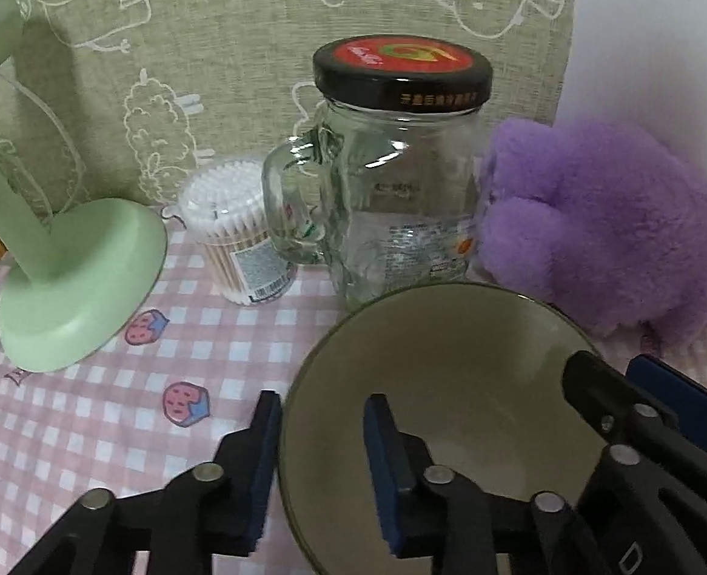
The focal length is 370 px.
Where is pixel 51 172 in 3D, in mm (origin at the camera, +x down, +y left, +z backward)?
(-119, 292, -264)

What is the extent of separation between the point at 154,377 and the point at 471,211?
0.635ft

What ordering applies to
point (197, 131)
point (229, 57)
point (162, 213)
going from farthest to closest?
1. point (162, 213)
2. point (197, 131)
3. point (229, 57)

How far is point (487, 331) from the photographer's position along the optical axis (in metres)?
0.14

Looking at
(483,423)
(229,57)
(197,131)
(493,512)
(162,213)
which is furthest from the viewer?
(162,213)

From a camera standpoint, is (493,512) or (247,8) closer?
(493,512)

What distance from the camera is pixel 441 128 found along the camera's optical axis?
0.417 ft

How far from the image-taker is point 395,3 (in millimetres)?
169

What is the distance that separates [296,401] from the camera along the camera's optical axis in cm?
11.5

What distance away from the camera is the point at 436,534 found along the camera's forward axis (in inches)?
2.45

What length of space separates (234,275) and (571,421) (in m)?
0.18

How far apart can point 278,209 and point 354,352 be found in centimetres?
8.2

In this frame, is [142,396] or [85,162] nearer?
[142,396]

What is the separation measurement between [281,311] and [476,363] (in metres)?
0.12

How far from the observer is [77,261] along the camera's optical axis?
0.740ft

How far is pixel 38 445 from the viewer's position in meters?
0.16

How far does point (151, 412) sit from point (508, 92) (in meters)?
0.29

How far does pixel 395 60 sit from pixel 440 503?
0.453ft

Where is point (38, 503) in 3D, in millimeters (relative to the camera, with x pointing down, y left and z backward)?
(128, 185, -133)

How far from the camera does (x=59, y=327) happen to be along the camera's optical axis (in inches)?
7.65

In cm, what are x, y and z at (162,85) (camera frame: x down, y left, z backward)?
(-14.7, 13.2, -21.2)

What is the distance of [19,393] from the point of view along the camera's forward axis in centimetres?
17.7

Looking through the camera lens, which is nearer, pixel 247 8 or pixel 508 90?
pixel 247 8
